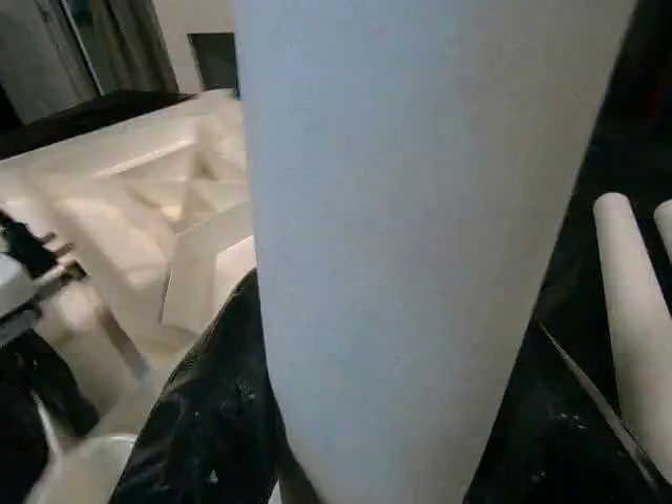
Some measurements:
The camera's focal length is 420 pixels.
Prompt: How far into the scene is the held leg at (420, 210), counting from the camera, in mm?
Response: roughly 47 millimetres

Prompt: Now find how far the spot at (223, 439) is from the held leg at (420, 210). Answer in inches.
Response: roughly 1.7 inches

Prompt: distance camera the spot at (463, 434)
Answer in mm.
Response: roughly 66 millimetres

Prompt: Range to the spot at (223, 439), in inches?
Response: roughly 2.4 inches

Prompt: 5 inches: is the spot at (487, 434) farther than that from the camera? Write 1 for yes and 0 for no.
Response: 0

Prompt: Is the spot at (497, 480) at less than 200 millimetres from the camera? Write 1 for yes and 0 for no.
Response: 1

